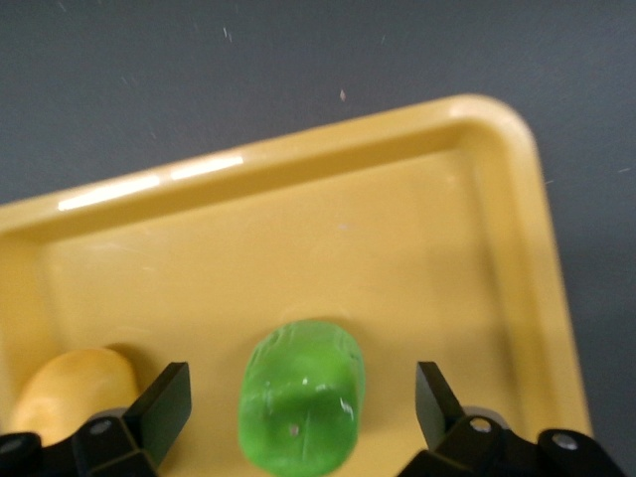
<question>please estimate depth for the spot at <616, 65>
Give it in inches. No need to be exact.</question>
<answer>9 in</answer>
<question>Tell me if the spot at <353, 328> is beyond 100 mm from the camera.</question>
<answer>Yes</answer>
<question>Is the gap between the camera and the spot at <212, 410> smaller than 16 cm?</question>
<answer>No</answer>
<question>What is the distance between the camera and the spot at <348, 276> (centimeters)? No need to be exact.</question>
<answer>23 cm</answer>
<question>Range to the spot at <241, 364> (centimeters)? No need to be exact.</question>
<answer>24 cm</answer>
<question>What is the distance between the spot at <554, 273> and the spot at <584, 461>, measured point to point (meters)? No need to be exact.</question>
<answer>0.14 m</answer>
